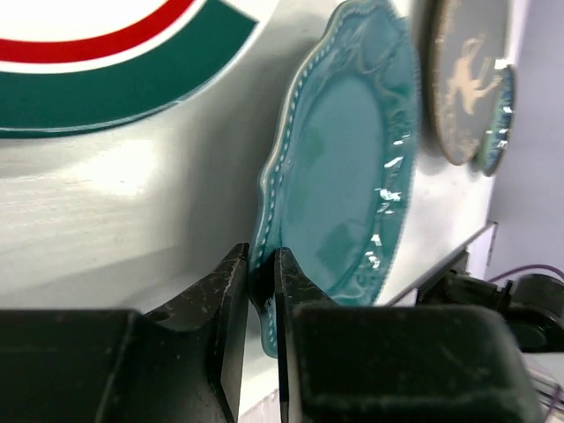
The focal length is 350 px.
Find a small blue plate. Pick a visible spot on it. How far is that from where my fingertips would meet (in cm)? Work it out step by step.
Where the fingertips would meet: at (263, 253), depth ≈ 14.9 cm
Small blue plate: at (496, 140), depth ≈ 52.8 cm
Ahead = object depth - fingertip depth = 52.8 - 14.9 = 37.9 cm
Right of the fingertips ≈ 34.6 cm
Down from the fingertips ≈ -13.1 cm
Straight-line distance = √(ahead² + right² + down²) = √(37.9² + 34.6² + (-13.1)²) = 53.0 cm
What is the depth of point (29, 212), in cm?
10.8
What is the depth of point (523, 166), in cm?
62.8
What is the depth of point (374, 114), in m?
0.228
